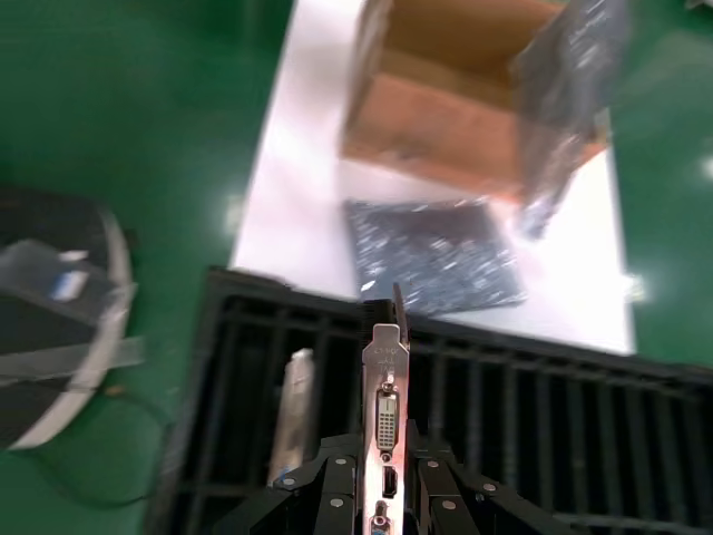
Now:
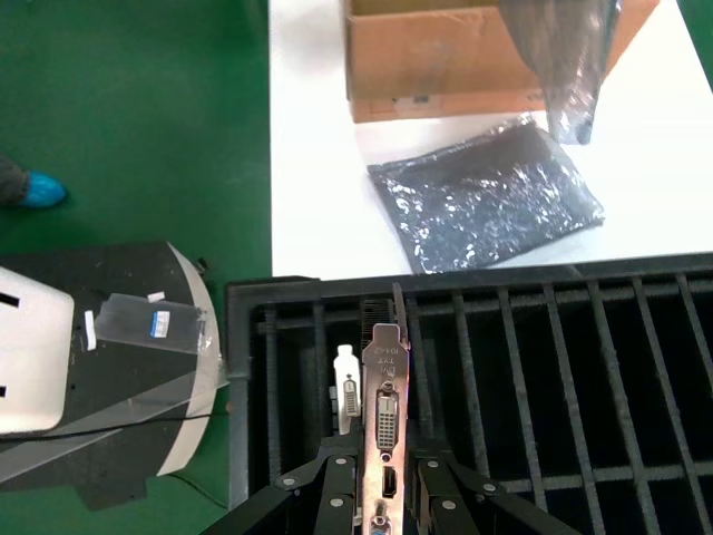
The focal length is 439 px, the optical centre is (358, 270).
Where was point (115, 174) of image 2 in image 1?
[57, 117]
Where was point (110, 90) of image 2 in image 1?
[79, 32]
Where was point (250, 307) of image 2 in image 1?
[225, 294]
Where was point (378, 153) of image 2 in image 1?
[349, 188]
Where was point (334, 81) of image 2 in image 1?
[330, 115]
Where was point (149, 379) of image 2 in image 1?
[38, 341]
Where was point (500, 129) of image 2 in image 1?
[459, 203]
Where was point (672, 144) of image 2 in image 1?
[583, 257]
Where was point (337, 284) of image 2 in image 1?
[305, 295]
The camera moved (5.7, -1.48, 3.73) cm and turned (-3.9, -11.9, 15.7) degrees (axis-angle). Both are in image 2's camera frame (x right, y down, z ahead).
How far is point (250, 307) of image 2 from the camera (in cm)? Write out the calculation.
Same point in image 1: (225, 294)
Lens distortion: small
Without the rotation = (225, 294) rotated by (3.9, 11.9, -15.7) degrees = (326, 286)
Parallax in x = 326 - 250 = 76 px
Pixels from centre = 326 - 358 = -32 px
Depth = (focal length * move right - pixels from centre * move ahead) / parallax = (439 * 5.7 - (-32) * 3.73) / 76 = (2502.3 - (-119.36)) / 76 = 2621.66 / 76 = 34.5 cm
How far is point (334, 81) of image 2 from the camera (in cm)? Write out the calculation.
Same point in image 1: (330, 115)
Lens distortion: small
Without the rotation = (330, 115) rotated by (3.9, 11.9, -15.7) degrees = (375, 82)
Parallax in x = 375 - 334 = 41 px
Pixels from centre = 375 - 358 = 17 px
Depth = (focal length * move right - pixels from centre * move ahead) / parallax = (439 * 5.7 - 17 * 3.73) / 41 = (2502.3 - 63.41) / 41 = 2438.89 / 41 = 59.5 cm
